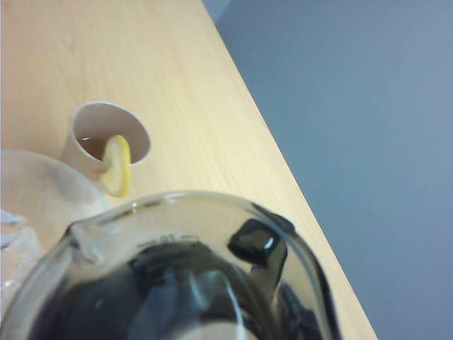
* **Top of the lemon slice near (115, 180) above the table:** 12.0 cm
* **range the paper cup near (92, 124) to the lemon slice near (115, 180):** 9.1 cm
